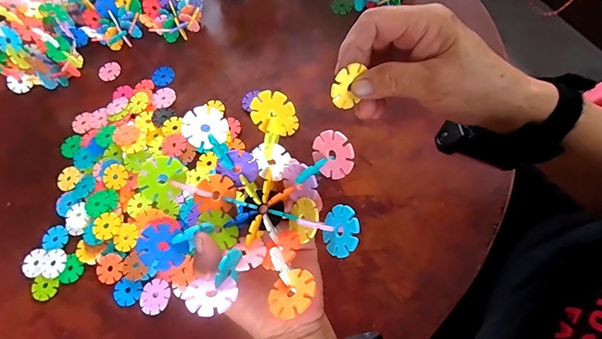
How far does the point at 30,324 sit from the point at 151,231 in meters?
0.286

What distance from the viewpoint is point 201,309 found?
210mm

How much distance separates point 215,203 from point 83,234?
0.812ft

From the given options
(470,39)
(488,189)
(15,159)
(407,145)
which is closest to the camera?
(470,39)

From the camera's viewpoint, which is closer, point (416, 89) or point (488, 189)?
point (416, 89)

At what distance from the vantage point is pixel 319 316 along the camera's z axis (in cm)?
26.7

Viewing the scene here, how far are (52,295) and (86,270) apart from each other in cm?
4.3

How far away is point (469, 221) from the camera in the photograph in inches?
14.44

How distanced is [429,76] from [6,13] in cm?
49.2

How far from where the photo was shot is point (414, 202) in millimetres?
383

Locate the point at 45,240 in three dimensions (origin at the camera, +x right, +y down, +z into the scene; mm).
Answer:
(-306, 85, 420)

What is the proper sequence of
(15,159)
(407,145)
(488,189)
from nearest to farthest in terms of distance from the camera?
(488,189), (407,145), (15,159)

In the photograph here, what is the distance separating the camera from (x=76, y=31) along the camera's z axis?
19.15 inches

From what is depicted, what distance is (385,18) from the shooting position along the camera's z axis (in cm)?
21.8

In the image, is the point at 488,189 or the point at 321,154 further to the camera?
the point at 488,189

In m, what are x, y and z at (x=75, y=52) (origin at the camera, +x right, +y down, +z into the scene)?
(-0.320, -0.166, 0.497)

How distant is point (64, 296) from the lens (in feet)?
1.296

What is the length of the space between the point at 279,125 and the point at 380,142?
20.3 cm

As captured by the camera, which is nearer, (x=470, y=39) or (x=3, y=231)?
(x=470, y=39)

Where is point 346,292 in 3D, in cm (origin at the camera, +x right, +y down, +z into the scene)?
(4.6, 12.4, 35.6)

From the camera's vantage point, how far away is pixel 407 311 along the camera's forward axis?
1.121 feet

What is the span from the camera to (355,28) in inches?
8.88

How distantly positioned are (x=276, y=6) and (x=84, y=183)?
1.204ft
